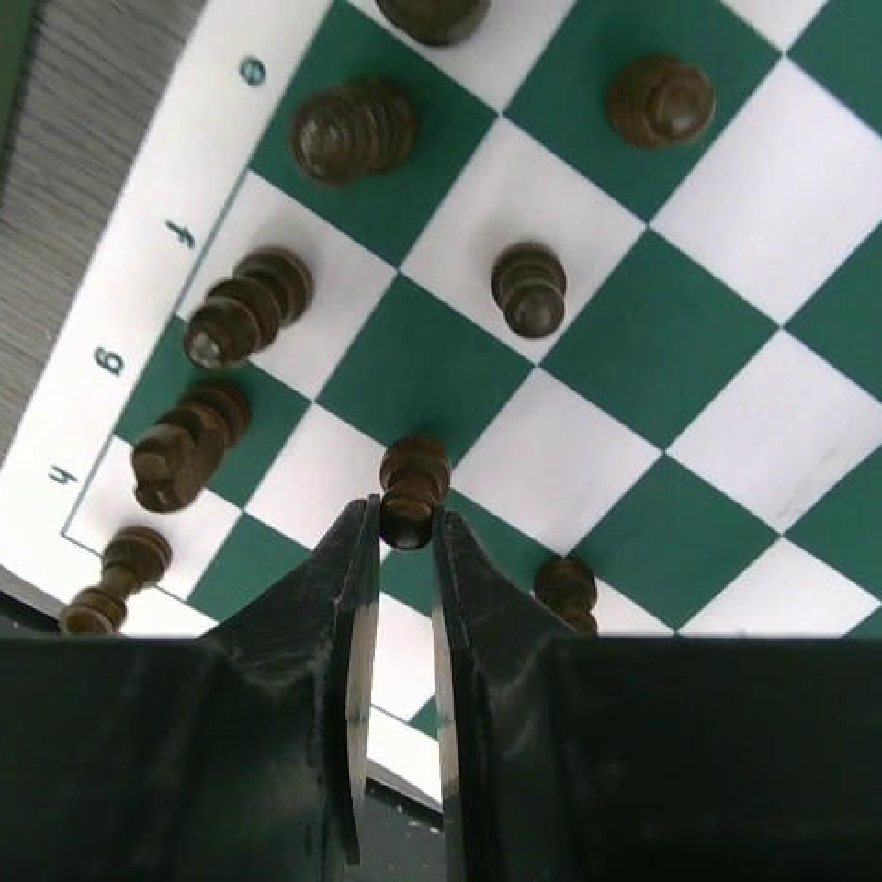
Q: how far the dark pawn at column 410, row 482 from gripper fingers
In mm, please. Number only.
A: 10
